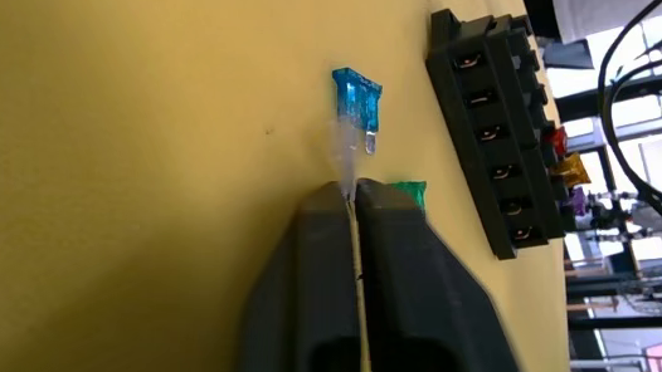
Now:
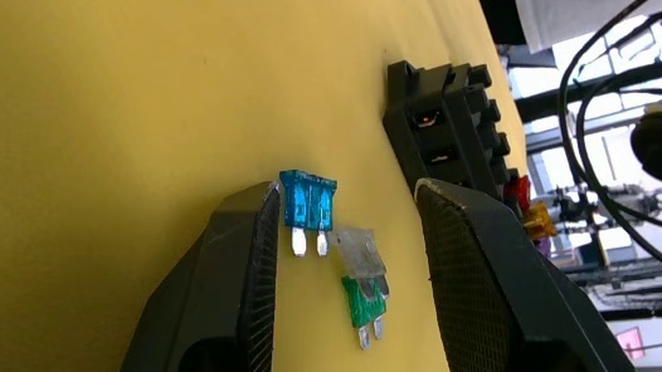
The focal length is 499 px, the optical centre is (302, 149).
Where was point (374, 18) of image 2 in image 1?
out of view
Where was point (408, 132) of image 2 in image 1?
[450, 73]
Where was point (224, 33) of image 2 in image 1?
out of view
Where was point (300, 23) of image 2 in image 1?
out of view
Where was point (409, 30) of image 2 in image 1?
out of view
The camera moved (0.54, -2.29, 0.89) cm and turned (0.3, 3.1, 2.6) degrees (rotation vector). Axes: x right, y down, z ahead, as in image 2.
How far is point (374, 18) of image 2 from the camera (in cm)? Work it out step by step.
In image 1: out of view, so can't triangulate
Estimated depth ≈ 19.8 cm
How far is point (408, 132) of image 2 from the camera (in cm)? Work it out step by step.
In image 1: (450, 73)
Lens distortion: small
Without the rotation = (450, 73) rotated by (-0.3, -3.1, -2.6) degrees = (418, 71)
Disparity in y = 71 - 132 = -61 px
Pixels from centre = 71 - 149 = -78 px
Depth = (focal length * move down - pixels from centre * move ahead) / disparity = (499 * (-2.29) - (-78) * 0.89) / (-61) = (-1142.71 - (-69.42)) / (-61) = -1073.29 / (-61) = 17.6 cm
